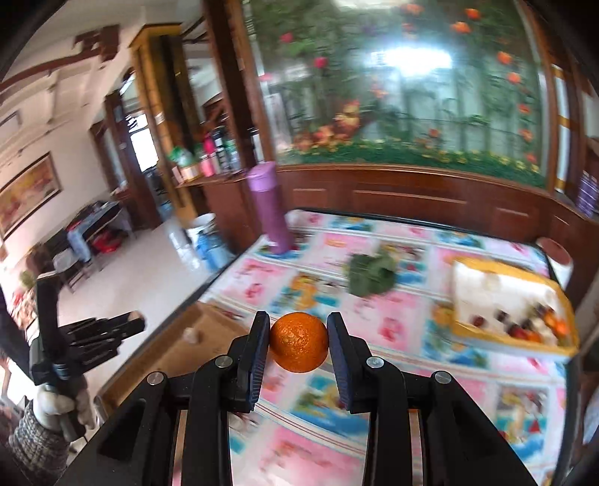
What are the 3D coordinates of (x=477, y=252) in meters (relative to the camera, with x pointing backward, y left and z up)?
(-0.397, -0.405, 0.012)

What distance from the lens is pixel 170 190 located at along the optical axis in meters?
2.090

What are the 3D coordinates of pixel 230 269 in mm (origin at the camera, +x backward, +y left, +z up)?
(-562, 166, -28)

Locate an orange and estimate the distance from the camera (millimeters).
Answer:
(298, 343), 106 millimeters

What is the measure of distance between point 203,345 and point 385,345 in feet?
1.027

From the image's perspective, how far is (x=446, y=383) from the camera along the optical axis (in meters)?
0.061

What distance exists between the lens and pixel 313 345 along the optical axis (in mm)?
106

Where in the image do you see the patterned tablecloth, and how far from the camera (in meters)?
[393,325], 0.343 meters

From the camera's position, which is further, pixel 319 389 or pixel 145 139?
pixel 145 139

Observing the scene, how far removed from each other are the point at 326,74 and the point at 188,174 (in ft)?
4.570

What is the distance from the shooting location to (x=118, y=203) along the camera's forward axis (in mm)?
2797

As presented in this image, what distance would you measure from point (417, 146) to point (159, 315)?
2120 millimetres

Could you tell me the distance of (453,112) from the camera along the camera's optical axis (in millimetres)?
793

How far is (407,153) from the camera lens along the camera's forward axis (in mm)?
1051

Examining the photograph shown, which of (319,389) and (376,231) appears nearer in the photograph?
(319,389)

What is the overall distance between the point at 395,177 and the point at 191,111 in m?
1.935

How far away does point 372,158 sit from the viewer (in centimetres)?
115.6

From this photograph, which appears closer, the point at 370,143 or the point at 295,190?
the point at 370,143

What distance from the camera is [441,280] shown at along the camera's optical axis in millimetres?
392
